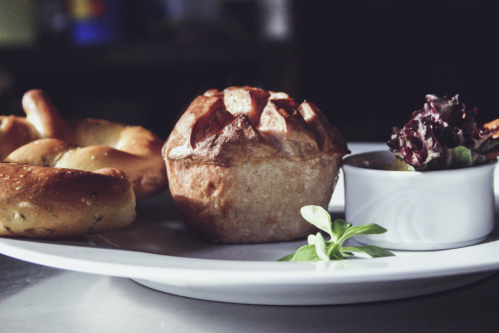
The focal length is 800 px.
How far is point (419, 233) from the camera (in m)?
0.373
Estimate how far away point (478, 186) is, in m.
0.376
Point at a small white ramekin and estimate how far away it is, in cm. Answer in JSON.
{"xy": [418, 203], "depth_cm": 37.1}
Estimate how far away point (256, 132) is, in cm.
37.8
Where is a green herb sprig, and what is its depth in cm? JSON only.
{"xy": [336, 238], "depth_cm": 33.0}
